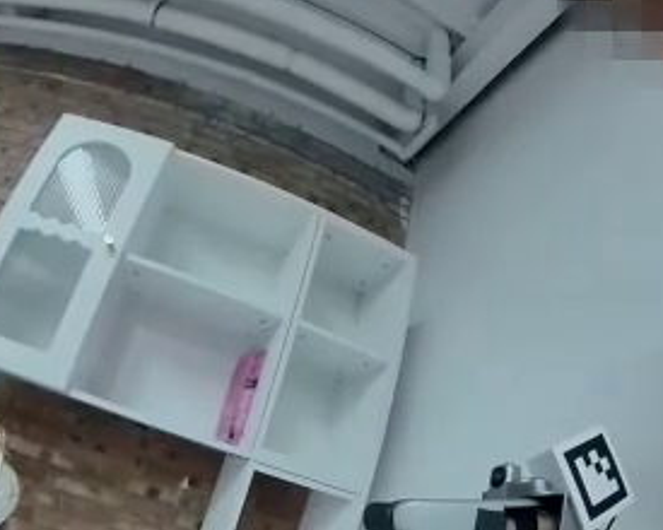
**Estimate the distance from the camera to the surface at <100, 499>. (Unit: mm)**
677

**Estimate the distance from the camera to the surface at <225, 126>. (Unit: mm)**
1424

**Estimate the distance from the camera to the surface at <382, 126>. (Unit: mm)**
1551

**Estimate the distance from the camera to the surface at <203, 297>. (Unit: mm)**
808

